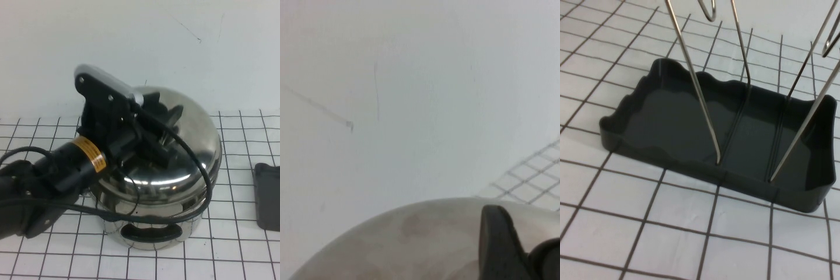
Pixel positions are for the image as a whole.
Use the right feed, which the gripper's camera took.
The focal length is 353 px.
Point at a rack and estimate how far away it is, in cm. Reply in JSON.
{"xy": [675, 126], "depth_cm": 35.6}
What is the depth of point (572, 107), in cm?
34.2
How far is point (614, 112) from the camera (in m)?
0.338
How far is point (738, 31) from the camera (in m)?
0.529
